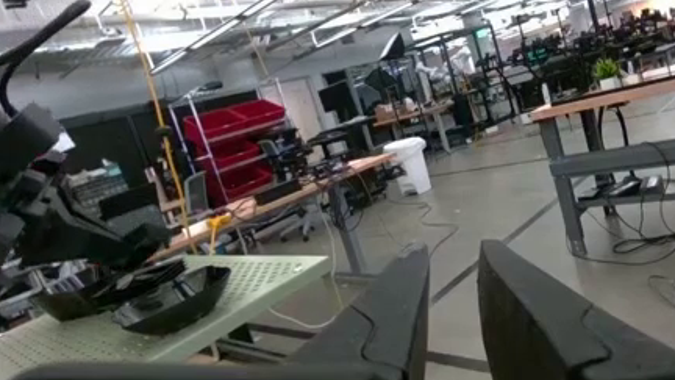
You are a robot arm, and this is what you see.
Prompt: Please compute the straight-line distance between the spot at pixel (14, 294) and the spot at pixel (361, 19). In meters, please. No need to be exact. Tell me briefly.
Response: Best guess: 3.9 meters.

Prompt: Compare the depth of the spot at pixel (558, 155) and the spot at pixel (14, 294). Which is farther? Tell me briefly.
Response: The spot at pixel (558, 155), I'd say.

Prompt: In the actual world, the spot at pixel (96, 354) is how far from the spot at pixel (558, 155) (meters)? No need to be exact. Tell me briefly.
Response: Somewhere around 2.6 meters.

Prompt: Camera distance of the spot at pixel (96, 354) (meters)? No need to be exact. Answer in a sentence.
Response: Its depth is about 0.4 meters.

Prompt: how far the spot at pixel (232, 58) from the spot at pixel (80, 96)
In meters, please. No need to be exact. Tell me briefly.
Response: About 1.3 meters apart.

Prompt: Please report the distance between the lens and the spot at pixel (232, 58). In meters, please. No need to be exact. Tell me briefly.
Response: Depth: 5.0 meters.

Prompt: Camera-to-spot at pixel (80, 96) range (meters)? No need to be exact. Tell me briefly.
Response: Around 4.7 meters.

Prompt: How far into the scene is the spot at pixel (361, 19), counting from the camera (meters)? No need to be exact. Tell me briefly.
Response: About 5.0 meters from the camera.

